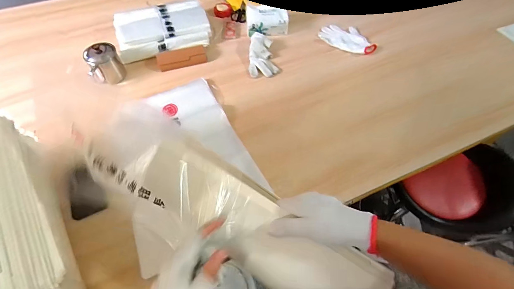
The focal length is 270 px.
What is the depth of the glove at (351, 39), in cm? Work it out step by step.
Endpoints: (320, 30), (377, 46)
Actual size ≈ 20.8 cm
Size in the image = √((377 - 320)² + (46 - 30)²) = 59 px
Depth = focal length · actual size / size in the image = 270 · 20.8 / 59 = 95.2 cm
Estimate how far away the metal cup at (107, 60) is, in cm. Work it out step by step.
Endpoints: (94, 43), (113, 84)
Actual size ≈ 13.7 cm
Size in the image = √((113 - 94)² + (84 - 43)²) = 45 px
Depth = focal length · actual size / size in the image = 270 · 13.7 / 45 = 82.2 cm
